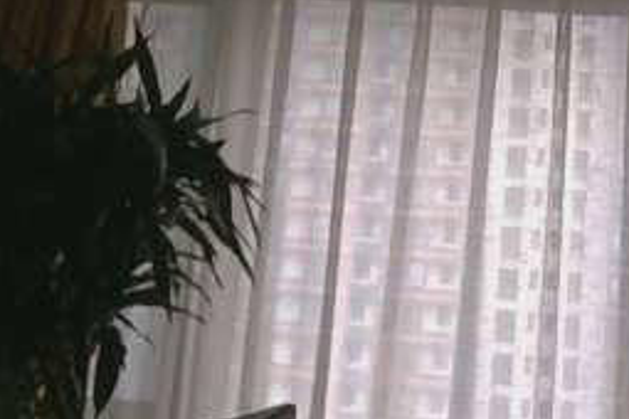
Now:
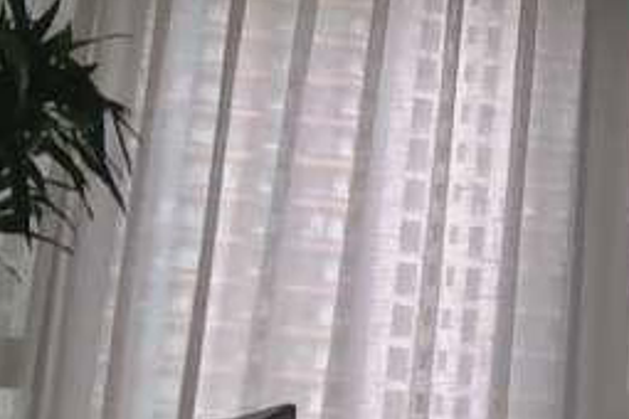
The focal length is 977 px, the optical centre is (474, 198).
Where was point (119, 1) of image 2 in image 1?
[239, 77]
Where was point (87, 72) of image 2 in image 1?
[216, 148]
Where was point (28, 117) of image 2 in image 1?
[165, 194]
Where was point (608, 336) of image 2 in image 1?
out of view
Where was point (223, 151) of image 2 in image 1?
[339, 214]
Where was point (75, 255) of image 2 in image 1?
[207, 323]
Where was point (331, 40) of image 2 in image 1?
[441, 103]
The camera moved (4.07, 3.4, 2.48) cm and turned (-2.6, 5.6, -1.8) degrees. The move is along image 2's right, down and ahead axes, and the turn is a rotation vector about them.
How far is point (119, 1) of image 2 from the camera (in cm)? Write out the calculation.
Match in image 1: (239, 77)
Lens distortion: small
With the camera's turn undone = (239, 77) rotated by (2.6, -5.6, 1.8) degrees = (138, 18)
Disparity in x = 138 − 119 = 19 px
Pixels from centre = 138 − 474 = -336 px
Depth = (focal length × move right − pixels from centre × move ahead) ÷ disparity = (977 × 4.07 − (-336) × 2.48) ÷ 19 = (3976.39 − (-833.28)) ÷ 19 = 4809.67 ÷ 19 = 253.1 cm
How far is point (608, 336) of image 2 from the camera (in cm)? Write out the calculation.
Match in image 1: out of view, so can't triangulate
Depth by eye ≈ 250.9 cm
